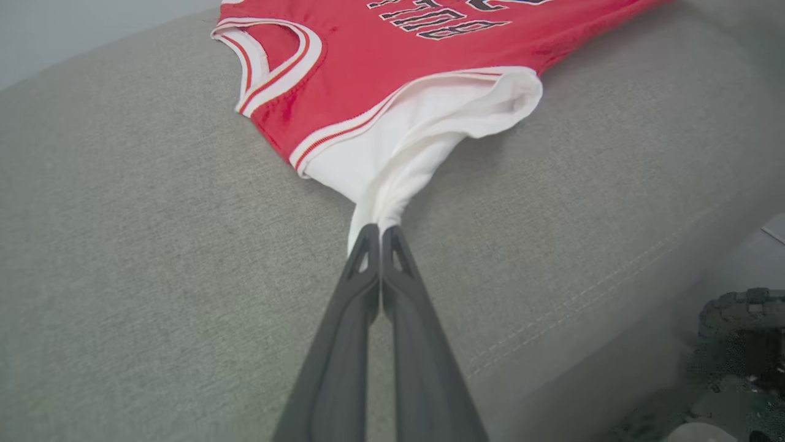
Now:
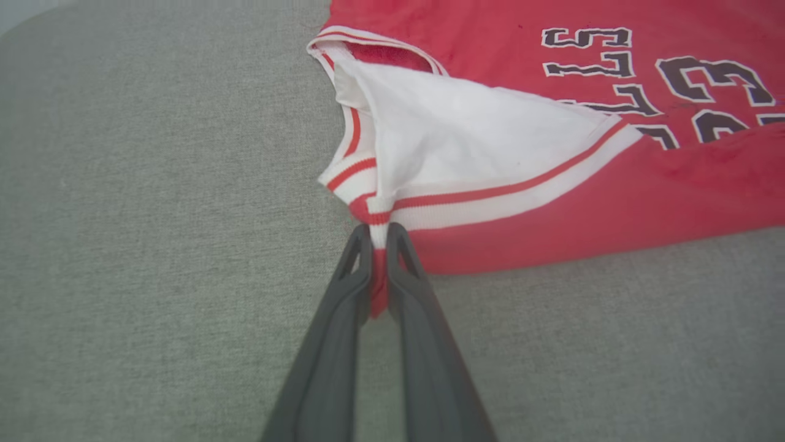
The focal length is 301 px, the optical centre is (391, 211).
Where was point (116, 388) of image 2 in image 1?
[116, 257]
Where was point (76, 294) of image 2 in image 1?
[74, 217]
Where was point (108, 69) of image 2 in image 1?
[68, 98]
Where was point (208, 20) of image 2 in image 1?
[140, 52]
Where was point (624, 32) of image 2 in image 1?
out of view
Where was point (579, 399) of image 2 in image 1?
[439, 166]
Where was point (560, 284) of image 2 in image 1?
hidden
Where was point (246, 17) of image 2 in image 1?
[168, 43]
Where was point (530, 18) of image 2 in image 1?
out of view
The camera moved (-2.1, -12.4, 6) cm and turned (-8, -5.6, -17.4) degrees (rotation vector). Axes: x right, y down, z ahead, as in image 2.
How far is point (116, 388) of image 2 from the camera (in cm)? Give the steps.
Same point in image 1: (116, 257)
Lens distortion: too large to triangulate
Estimated depth ≈ 12.6 cm
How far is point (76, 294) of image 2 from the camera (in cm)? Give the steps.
Same point in image 1: (74, 217)
Lens distortion: too large to triangulate
Estimated depth ≈ 14.2 cm
